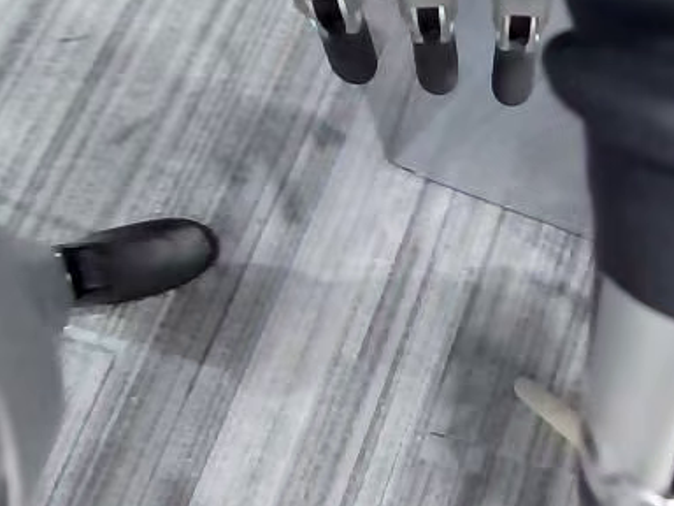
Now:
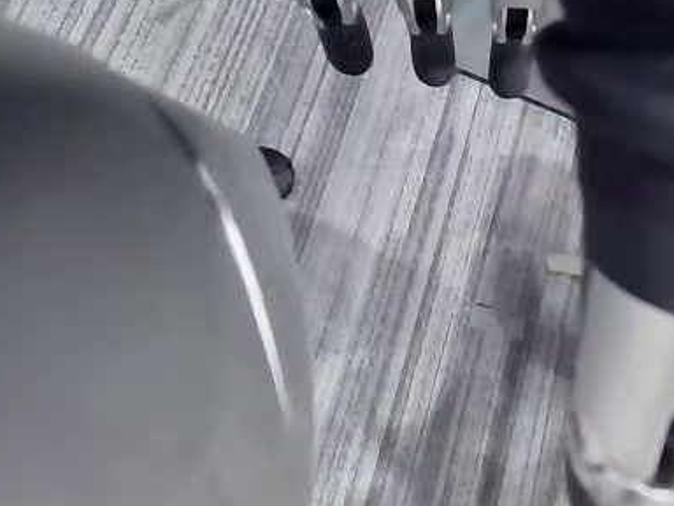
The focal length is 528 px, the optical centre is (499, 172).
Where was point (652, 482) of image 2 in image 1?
on the gripper
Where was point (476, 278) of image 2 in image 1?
[431, 404]
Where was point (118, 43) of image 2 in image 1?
[73, 166]
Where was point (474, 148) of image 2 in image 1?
[441, 261]
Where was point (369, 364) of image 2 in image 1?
[304, 497]
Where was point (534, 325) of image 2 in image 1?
[494, 457]
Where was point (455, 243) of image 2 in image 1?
[411, 365]
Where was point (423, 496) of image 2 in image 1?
out of view
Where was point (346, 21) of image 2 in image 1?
on the gripper
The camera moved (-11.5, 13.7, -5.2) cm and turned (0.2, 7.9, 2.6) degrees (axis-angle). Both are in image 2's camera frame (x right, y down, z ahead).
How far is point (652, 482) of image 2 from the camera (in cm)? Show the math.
Match in image 1: it moves with the camera, so can't triangulate
Depth by eye ≈ 9.7 cm
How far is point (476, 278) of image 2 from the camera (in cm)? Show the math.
Match in image 1: (431, 404)
Lens distortion: small
Corrected for the turn = (431, 404) rotated by (-0.2, -7.9, -2.6) degrees = (366, 417)
Shift in y = 417 - 278 = 139 px
Pixels from centre = 417 - 172 = 245 px
Depth = (focal length * move down - pixels from centre * move ahead) / shift = (528 * 13.7 - 245 * (-5.2)) / 139 = (7233.6 - (-1274)) / 139 = 8507.6 / 139 = 61.2 cm
